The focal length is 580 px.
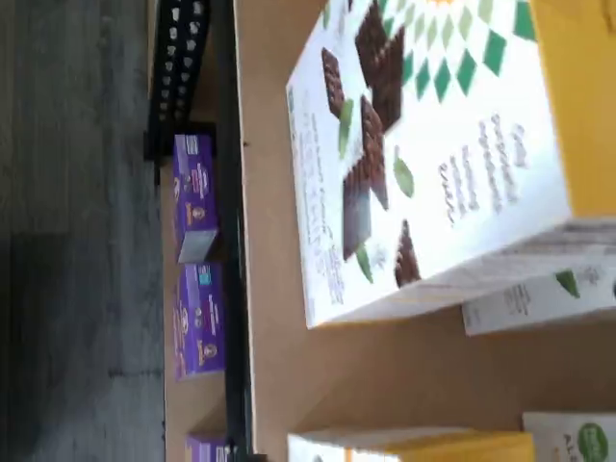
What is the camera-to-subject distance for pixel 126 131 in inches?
41.93

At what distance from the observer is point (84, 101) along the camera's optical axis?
105.7 cm

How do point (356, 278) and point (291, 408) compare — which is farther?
point (291, 408)

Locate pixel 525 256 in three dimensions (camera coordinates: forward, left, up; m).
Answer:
(0.158, -0.057, -0.004)

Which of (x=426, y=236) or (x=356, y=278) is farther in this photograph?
(x=356, y=278)

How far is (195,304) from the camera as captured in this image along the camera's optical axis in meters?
0.735

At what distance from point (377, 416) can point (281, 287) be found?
0.083 metres

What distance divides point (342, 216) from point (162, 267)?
822 mm

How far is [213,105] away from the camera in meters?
1.018

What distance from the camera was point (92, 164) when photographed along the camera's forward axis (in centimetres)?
103.0

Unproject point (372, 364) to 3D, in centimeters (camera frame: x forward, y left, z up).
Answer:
(30.7, -3.0, -6.5)

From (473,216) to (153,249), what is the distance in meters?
0.924

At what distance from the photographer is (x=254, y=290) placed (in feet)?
0.982

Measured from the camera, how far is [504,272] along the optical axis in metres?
0.180

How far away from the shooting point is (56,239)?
97.7 centimetres

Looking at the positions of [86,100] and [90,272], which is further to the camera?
[86,100]

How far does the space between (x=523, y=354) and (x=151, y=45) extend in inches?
36.07

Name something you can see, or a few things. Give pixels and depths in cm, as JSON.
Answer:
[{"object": "tall cookie box", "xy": [423, 164], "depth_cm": 17.8}, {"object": "yellow side panel", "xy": [452, 446], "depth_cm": 16.8}]
